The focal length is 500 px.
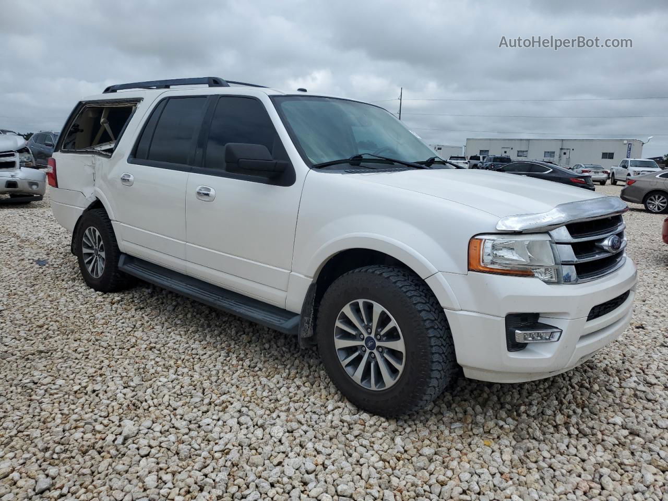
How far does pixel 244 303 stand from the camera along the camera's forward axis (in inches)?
137

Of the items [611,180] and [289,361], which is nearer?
[289,361]

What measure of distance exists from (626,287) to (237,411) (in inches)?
93.9

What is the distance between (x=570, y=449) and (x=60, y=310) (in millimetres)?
4245

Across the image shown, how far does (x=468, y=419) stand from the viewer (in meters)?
2.94

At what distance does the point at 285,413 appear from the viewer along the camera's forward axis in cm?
299

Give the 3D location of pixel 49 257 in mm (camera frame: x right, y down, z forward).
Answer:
(-3713, 85, 6465)

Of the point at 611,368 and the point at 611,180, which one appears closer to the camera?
the point at 611,368

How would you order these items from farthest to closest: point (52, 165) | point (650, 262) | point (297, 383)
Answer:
1. point (650, 262)
2. point (52, 165)
3. point (297, 383)

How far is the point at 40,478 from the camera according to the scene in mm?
2359

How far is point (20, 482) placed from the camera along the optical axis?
235 cm

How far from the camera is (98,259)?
483cm

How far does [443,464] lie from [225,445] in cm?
116

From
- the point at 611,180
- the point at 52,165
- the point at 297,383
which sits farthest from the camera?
the point at 611,180

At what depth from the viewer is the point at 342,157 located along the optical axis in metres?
3.30

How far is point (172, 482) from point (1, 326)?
2738mm

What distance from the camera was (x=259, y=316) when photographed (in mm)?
3268

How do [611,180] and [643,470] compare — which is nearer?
[643,470]

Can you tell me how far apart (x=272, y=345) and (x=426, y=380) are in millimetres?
1633

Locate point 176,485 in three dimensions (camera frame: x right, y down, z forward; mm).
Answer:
(-751, 1123, 2367)

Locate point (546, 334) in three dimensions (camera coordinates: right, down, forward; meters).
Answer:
(1.03, 0.41, 2.42)

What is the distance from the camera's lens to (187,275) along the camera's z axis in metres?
4.01

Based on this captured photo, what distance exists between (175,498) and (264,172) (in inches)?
72.4
